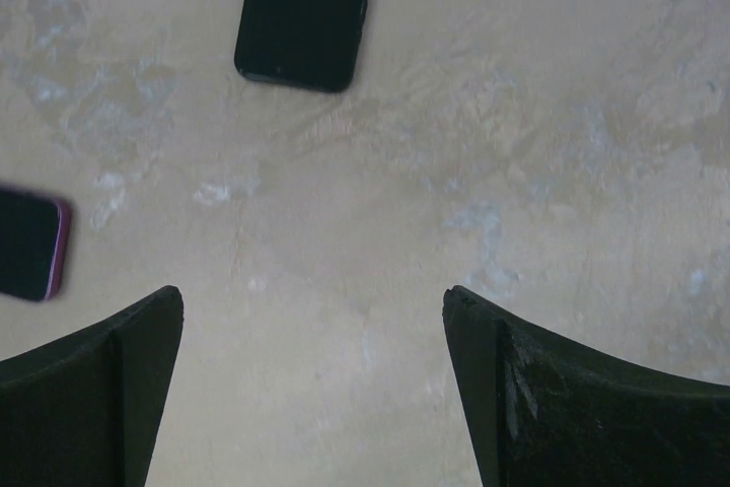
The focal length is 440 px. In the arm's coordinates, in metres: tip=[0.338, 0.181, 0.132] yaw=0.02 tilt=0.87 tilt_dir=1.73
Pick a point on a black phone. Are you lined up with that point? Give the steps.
Black phone: pixel (298, 35)
Going straight down, the gripper lands at: (348, 268)
Offset right in the image ≈ -0.027 m
Offset up in the image ≈ 0.136 m
Image right, in the arm's axes = (cos(yaw), sin(yaw)) = (cos(0.02), sin(0.02)) = (1.000, 0.020)
Image up, in the arm's axes = (-sin(yaw), cos(yaw)) = (-0.020, 1.000)
Move = offset right × image right + offset up × image up = -0.027 × (1.000, 0.020) + 0.136 × (-0.020, 1.000) = (-0.030, 0.135) m
New position = tip + move = (0.338, 0.181) + (-0.030, 0.135) = (0.308, 0.316) m
Length of the move = √((-0.030)² + 0.135²) = 0.138 m
Lined up (within 0.02 m)? 0.138 ≥ 0.02, so no
